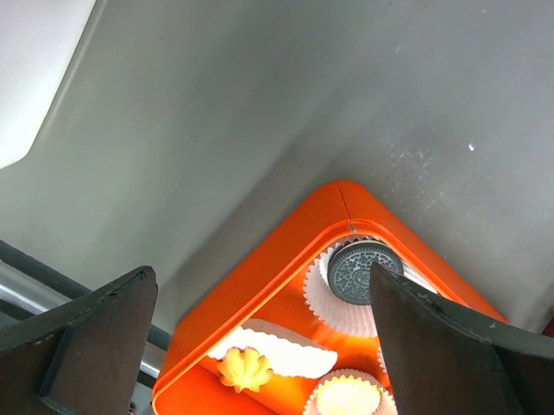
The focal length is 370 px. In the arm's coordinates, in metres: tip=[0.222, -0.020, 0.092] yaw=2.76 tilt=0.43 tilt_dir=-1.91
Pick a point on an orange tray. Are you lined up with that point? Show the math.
Orange tray: at (263, 288)
Spot straight below the gripper: (264, 201)
Gap right in the picture ≈ 0.000 m
Gap up in the picture ≈ -0.028 m
Picture right, in the arm's axes = (cos(yaw), sin(yaw)) = (cos(2.76), sin(2.76)) = (-0.928, 0.372)
Picture up, in the arm's axes = (-sin(yaw), cos(yaw)) = (-0.372, -0.928)
Move = gap right × picture right + gap up × picture up = 0.000 × (-0.928, 0.372) + (-0.028) × (-0.372, -0.928) = (0.010, 0.026) m
Goal = tip + move = (0.222, -0.020) + (0.010, 0.026) = (0.232, 0.006) m
Distance to move = √(0.010² + 0.026²) = 0.028 m
Lined up (within 0.02 m)? 0.028 ≥ 0.02, so no
